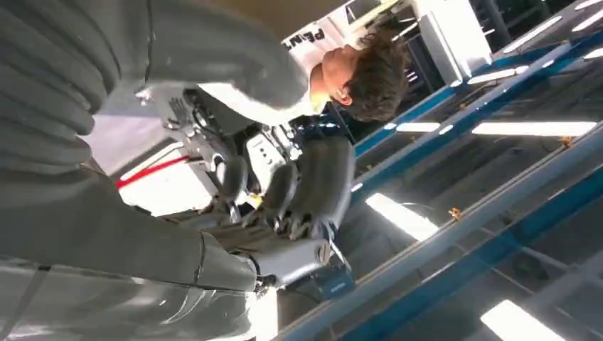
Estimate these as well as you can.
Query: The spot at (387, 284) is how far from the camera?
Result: The camera is separated from the spot at (387, 284) by 2.62 m.
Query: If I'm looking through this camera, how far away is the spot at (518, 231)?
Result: From the lens, the spot at (518, 231) is about 2.29 m away.
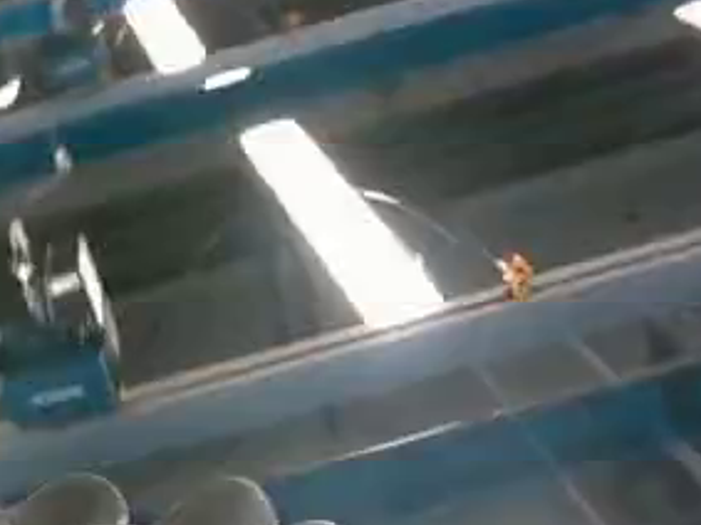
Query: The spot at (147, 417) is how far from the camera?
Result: The camera is separated from the spot at (147, 417) by 2.72 m.
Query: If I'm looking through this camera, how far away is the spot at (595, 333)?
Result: From the lens, the spot at (595, 333) is about 2.96 m away.
